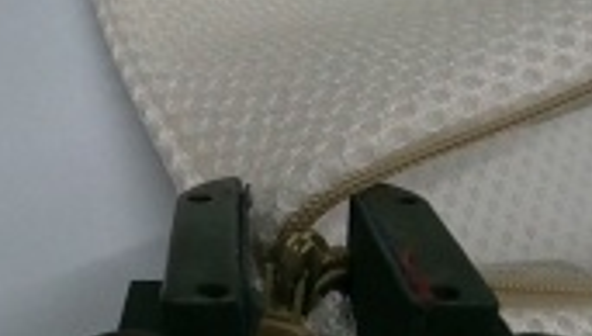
<question>Depth of the spot at pixel column 271, row 126 minus depth of the spot at pixel column 216, row 233?
[A] 6 cm
[B] 3 cm</question>
<answer>[B]</answer>
<question>between the spot at pixel column 320, row 213 and the spot at pixel column 493, row 233 which is further from camera
[A] the spot at pixel column 493, row 233
[B] the spot at pixel column 320, row 213</question>
<answer>[A]</answer>
<question>which is deeper the spot at pixel column 19, row 39 or the spot at pixel column 448, row 109
[A] the spot at pixel column 448, row 109
[B] the spot at pixel column 19, row 39</question>
<answer>[B]</answer>
